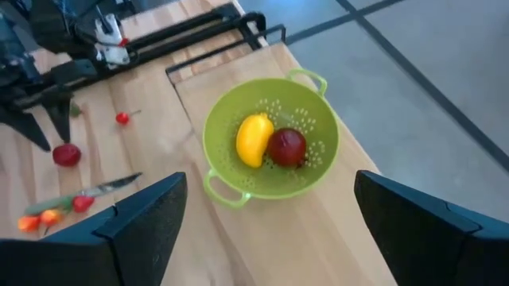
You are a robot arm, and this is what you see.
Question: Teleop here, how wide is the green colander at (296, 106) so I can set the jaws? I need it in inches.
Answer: Looks like 5.9 inches.

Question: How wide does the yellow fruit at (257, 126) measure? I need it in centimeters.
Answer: Best guess: 4.0 centimeters.

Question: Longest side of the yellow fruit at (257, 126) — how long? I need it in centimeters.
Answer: Looks like 6.6 centimeters.

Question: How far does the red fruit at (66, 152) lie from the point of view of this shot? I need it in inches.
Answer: 19.7 inches.

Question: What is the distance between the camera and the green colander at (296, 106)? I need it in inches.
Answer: 13.2 inches or so.

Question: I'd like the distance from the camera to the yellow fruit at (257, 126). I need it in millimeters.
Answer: Its depth is about 320 millimeters.

